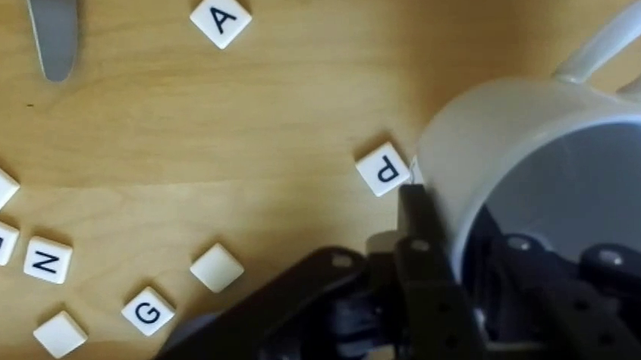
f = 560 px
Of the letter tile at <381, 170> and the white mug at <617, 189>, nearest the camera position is the white mug.
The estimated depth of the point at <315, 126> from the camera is twenty-four centimetres.
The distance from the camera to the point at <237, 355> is nine centimetres.
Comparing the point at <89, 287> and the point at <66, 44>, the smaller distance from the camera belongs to the point at <66, 44>.
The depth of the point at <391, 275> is twelve centimetres.
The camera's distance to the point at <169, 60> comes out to twenty-four centimetres.
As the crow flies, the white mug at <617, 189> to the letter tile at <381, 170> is nine centimetres.
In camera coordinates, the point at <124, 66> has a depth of twenty-four centimetres.
